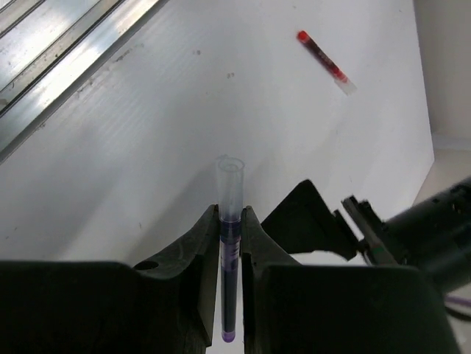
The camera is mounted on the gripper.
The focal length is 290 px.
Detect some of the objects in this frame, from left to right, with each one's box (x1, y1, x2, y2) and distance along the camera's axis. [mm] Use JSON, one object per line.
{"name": "silver metal rail", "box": [0, 0, 166, 162], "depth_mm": 188}
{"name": "red marker", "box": [297, 31, 356, 94], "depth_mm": 404}

